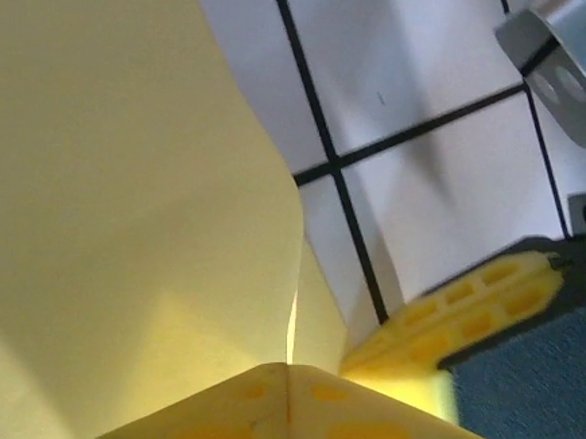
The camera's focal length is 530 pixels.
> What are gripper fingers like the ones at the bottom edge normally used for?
They are used for grasping and holding objects.
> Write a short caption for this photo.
A gripper reaches toward a large yellowish sheet over a pale surface marked with a grid.
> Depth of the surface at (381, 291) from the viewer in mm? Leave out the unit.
158
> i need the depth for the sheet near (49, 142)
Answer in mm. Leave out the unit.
107
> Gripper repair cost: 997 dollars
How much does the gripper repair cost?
The gripper repair costs 997 dollars.
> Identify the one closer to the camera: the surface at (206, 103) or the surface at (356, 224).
surface at (206, 103)
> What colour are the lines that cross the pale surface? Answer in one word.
Black
